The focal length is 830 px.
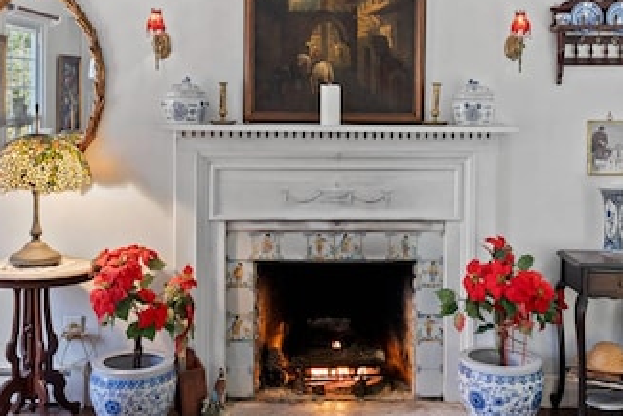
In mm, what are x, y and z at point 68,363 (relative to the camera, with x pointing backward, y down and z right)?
(-4273, 767, -1212)

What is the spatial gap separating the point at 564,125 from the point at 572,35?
0.45 metres

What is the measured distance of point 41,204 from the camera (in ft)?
13.9

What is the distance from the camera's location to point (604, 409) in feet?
13.2

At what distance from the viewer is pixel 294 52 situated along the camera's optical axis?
13.6 feet

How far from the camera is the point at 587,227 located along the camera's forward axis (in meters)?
4.18

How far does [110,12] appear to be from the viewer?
13.5 ft

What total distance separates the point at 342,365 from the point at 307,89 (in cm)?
145

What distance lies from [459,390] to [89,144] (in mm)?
2196

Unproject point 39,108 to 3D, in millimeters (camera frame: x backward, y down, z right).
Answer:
(-4181, -502, -1362)

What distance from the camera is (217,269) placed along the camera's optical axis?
164 inches

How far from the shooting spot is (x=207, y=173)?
4.11 meters

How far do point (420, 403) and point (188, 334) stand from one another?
3.91ft

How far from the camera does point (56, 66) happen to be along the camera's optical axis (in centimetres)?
416

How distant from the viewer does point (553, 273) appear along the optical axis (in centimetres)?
421

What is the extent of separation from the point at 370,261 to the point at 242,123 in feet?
3.10

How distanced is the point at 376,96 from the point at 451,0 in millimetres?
611

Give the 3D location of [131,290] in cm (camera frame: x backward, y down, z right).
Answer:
(-380, 36, -80)
